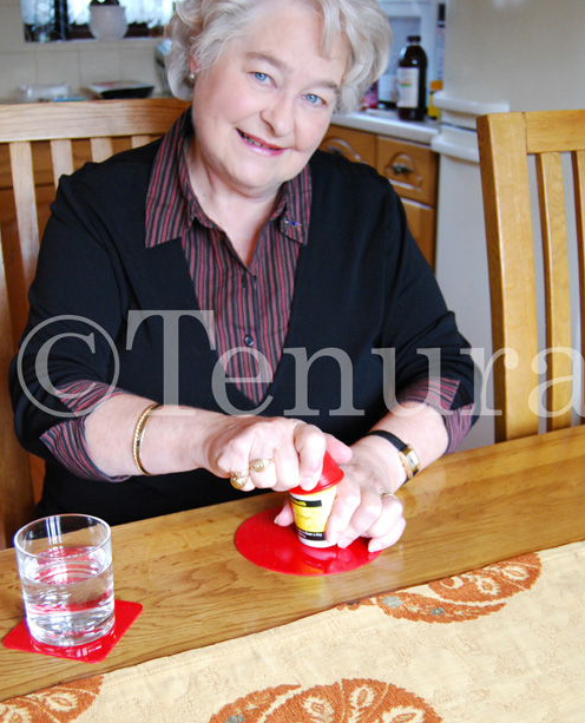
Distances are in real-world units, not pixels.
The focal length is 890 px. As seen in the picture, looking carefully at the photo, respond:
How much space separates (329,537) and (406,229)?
1.83ft

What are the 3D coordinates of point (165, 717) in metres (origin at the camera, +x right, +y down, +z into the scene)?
(-0.09, 0.25, 0.62)

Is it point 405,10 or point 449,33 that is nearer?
point 449,33

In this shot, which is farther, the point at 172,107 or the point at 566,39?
the point at 566,39

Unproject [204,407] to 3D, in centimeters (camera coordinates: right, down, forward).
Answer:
(-11, 6, 114)

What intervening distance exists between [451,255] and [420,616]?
188cm

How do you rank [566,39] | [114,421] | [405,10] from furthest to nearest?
[405,10] > [566,39] > [114,421]

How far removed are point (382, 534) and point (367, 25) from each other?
658 mm

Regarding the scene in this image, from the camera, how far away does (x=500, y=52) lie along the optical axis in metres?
2.21

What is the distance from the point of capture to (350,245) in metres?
1.22

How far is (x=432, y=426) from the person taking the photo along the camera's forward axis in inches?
42.2

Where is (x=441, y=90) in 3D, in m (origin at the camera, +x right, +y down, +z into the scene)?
(0.42, -0.76, 2.50)

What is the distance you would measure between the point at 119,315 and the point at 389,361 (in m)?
0.37

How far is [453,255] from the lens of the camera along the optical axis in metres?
2.50

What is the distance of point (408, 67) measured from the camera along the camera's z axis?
2.74 metres

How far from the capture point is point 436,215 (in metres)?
2.58

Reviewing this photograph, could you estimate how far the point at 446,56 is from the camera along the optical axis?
242 cm

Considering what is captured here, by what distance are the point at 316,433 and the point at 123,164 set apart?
1.84 ft

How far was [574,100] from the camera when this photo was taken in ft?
6.59

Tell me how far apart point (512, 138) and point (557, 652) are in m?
0.67

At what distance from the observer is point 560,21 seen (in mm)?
2010

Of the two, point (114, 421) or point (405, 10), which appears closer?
point (114, 421)

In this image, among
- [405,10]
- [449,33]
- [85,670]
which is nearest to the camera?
[85,670]
